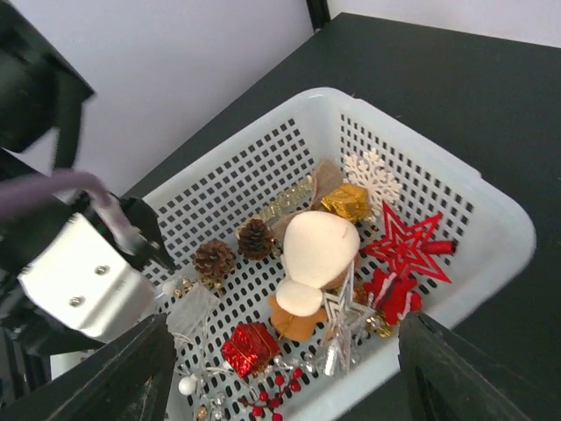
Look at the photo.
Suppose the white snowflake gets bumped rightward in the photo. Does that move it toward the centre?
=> No
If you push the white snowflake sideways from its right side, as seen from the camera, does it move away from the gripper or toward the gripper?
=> Toward the gripper
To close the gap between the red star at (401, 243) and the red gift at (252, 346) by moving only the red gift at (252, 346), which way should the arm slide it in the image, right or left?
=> Right
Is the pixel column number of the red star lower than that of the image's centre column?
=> No
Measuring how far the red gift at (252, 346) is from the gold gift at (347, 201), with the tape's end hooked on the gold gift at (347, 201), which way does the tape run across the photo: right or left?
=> Left
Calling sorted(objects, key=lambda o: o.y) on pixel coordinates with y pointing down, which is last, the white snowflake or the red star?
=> The red star
